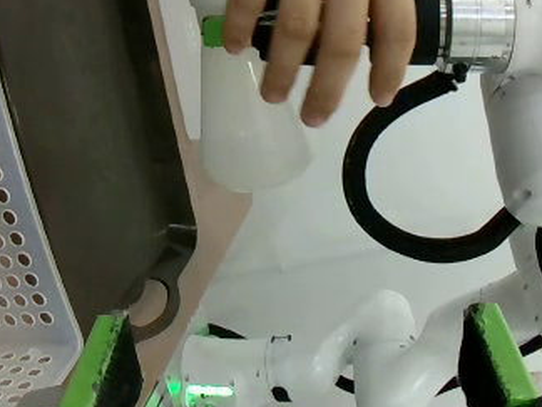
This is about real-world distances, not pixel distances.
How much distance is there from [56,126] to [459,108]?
1447 millimetres

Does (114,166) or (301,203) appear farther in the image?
(301,203)

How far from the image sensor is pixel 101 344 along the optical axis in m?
0.118

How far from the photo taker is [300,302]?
2.003 metres

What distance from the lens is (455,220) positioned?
6.002 ft

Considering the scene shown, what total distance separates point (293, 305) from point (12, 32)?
1701 millimetres

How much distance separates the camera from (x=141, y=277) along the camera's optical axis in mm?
564

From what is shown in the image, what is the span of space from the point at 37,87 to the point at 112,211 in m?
0.140

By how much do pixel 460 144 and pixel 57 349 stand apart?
159.2cm

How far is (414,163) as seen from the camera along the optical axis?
5.821 feet

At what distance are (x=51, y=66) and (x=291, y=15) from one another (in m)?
0.253

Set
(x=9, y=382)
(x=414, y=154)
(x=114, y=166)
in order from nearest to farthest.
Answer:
(x=9, y=382)
(x=114, y=166)
(x=414, y=154)

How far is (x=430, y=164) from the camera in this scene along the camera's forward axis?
69.59 inches

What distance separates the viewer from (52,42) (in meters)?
0.450

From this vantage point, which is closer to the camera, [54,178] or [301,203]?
[54,178]

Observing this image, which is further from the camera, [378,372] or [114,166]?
[378,372]

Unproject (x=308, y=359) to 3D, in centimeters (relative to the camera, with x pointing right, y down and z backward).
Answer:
(6.6, 27.7, -105.6)

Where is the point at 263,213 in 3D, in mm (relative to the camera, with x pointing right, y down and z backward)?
(-24, 32, -1898)

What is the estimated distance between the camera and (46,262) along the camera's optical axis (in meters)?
0.297

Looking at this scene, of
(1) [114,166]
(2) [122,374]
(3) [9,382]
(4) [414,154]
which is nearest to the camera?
(2) [122,374]

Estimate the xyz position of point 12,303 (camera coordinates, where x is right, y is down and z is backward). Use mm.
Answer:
(-140, 57, -309)

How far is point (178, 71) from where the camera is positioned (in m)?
0.747

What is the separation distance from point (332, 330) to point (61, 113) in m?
0.746
